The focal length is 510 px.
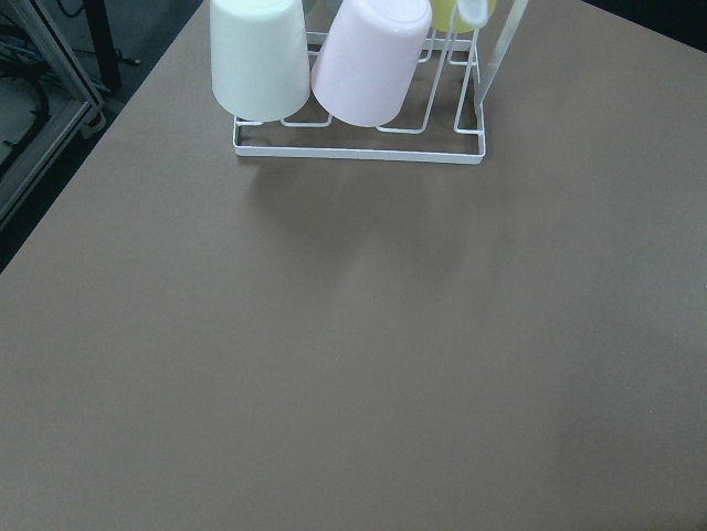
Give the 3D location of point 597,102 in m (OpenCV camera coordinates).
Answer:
(0.242, -0.166, 0.511)

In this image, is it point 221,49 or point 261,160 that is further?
point 261,160

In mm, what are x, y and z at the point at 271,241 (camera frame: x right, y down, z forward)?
(-71, -23, 440)

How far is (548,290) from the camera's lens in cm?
44.3

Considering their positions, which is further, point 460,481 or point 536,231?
point 536,231

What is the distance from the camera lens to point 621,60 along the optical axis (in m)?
0.530

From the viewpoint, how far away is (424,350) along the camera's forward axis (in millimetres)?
419

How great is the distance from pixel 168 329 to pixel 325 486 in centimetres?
17.2

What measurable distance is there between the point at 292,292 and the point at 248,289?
0.120 ft

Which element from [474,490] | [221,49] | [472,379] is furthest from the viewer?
[472,379]

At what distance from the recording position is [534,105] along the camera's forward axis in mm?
505

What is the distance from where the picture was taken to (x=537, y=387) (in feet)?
1.363

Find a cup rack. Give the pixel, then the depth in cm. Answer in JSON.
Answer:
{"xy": [365, 154], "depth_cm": 46.6}

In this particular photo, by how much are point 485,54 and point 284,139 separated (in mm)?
226

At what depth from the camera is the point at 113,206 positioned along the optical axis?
43.9cm

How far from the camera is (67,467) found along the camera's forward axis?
0.373 metres

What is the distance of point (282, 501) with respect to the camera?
1.232 feet

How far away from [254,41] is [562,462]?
37.7 centimetres
